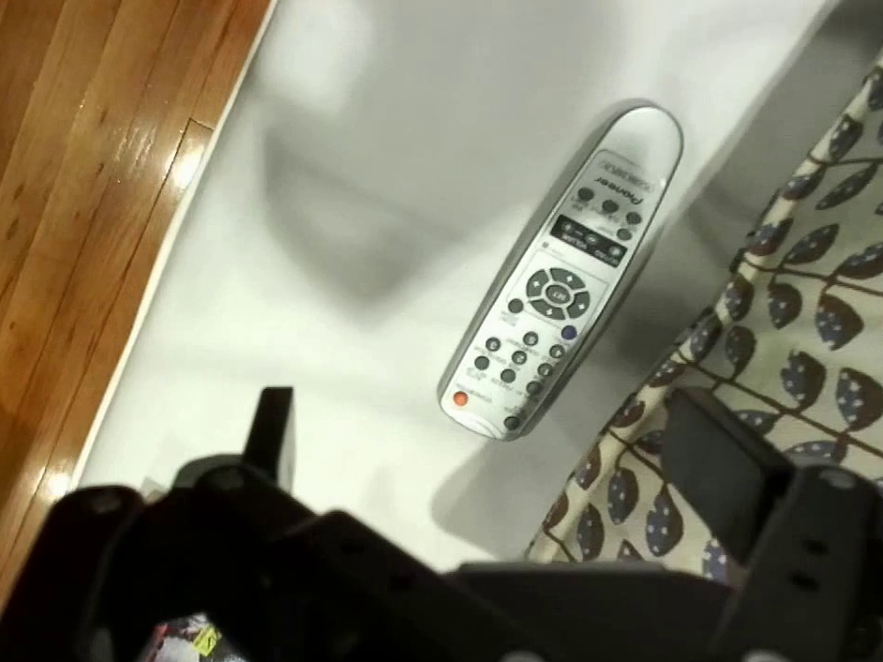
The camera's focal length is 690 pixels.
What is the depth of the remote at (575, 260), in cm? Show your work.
Physical size ≈ 16.5 cm
Endpoints: (471, 429), (666, 113)
Size in the image = √((666 - 471)² + (429 - 113)²) = 371 px
Depth = focal length × physical size / size in the image = 690 × 16.5 / 371 = 30.7 cm
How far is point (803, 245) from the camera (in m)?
0.211
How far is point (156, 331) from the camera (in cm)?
35.5
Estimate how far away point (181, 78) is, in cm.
85.1
